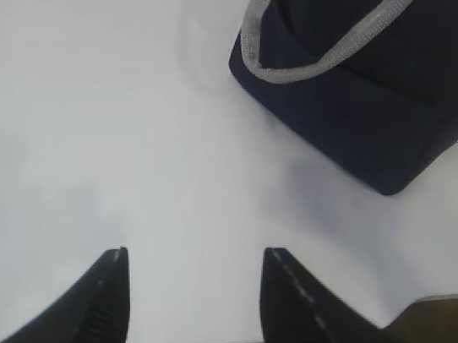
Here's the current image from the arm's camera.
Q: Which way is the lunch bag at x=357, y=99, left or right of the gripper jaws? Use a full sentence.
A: Compared with the jaws, the lunch bag at x=357, y=99 is off to the right.
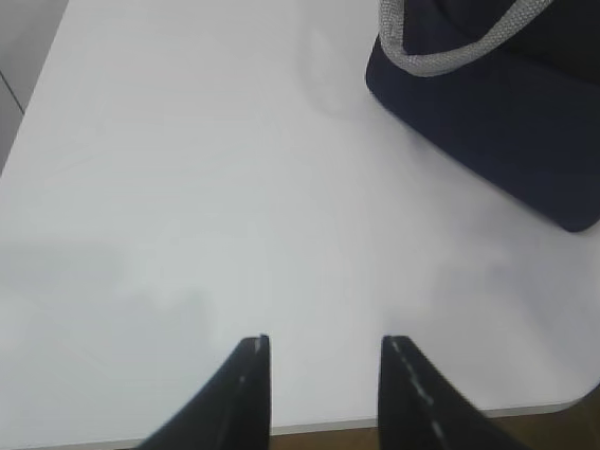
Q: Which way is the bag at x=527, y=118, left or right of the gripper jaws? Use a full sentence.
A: Compared with the jaws, the bag at x=527, y=118 is off to the right.
